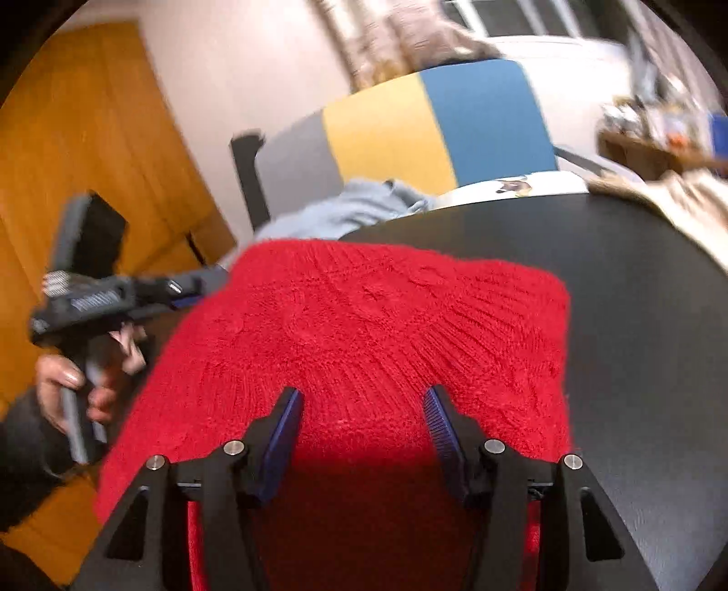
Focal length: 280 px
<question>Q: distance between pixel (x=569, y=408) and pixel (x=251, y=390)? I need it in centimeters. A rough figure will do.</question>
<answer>Roughly 16 cm.</answer>
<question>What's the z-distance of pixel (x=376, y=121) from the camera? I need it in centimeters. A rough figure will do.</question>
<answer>Roughly 74 cm.</answer>
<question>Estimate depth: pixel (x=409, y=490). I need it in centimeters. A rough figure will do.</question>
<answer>Roughly 9 cm.</answer>
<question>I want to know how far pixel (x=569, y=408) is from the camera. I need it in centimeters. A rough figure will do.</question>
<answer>Roughly 10 cm.</answer>
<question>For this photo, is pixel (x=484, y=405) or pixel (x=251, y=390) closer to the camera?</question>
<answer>Pixel (x=484, y=405).</answer>
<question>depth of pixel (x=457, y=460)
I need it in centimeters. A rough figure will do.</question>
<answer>Roughly 7 cm.</answer>
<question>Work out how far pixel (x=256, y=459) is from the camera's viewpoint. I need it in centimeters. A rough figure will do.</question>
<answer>Roughly 7 cm.</answer>
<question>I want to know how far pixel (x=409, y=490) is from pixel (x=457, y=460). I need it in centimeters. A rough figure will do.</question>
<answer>Roughly 4 cm.</answer>
